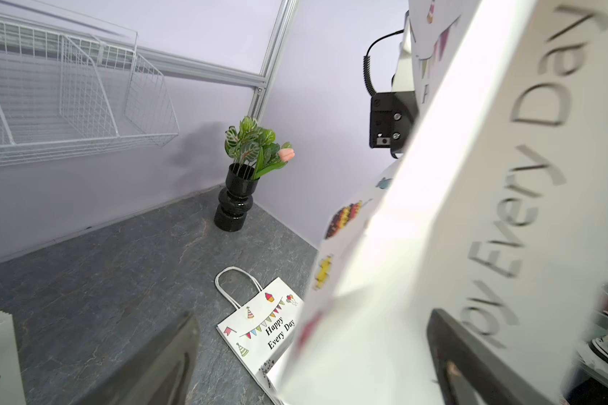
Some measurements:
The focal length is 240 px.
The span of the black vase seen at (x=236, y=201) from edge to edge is 0.099 m.
